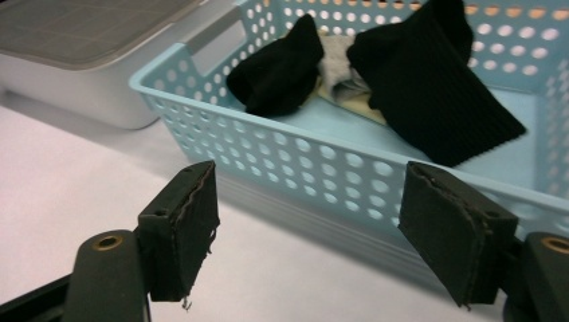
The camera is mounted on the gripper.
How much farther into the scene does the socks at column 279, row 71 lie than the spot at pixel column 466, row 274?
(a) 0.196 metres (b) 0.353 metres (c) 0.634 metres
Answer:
a
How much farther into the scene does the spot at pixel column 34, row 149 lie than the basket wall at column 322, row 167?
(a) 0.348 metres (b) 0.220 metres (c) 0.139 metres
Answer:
c
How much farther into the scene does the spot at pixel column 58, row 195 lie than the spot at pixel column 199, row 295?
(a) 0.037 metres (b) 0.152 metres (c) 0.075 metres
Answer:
c
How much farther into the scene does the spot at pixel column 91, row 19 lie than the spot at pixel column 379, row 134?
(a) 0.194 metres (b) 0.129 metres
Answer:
b
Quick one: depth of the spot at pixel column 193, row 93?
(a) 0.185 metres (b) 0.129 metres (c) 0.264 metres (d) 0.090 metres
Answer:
c
